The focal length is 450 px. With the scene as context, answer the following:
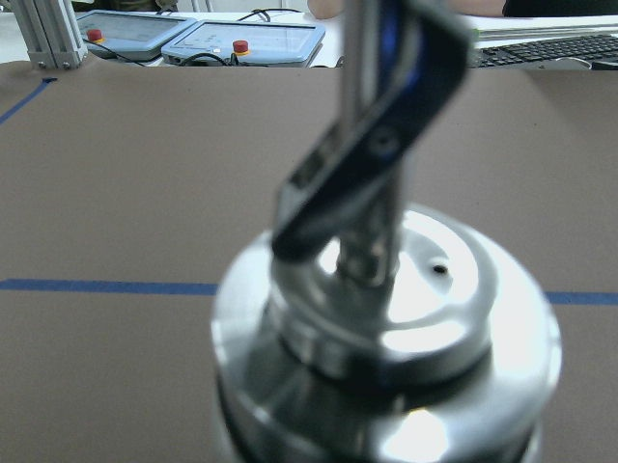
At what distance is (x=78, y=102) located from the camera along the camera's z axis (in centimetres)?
51.9

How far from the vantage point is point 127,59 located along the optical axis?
2.934ft

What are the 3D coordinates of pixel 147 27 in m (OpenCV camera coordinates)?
(-0.363, -0.453, 0.995)

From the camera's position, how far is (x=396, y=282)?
128mm

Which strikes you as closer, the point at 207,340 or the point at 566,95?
the point at 207,340

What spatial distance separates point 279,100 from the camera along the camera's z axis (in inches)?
20.46

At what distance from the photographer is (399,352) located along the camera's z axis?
0.112 metres

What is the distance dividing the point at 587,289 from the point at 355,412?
0.243 metres

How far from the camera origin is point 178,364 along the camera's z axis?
0.817 ft

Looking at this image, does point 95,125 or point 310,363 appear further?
point 95,125

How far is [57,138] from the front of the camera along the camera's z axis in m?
0.451

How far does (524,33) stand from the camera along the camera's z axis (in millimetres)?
1002

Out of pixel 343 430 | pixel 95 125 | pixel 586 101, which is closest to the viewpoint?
pixel 343 430

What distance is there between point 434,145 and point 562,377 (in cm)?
25.6

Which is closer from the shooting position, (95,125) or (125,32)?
(95,125)

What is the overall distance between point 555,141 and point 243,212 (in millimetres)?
318

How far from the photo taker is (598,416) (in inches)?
8.83

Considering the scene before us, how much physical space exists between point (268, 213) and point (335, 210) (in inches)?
9.80

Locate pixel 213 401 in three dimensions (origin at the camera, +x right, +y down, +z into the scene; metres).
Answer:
(-0.050, 0.089, 0.232)

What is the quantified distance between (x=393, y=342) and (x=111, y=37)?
1033 mm

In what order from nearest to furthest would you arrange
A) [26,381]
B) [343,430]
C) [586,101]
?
[343,430], [26,381], [586,101]

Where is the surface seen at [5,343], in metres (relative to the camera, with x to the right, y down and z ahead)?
(-0.178, 0.066, 0.259)

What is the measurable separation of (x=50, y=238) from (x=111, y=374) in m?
0.143
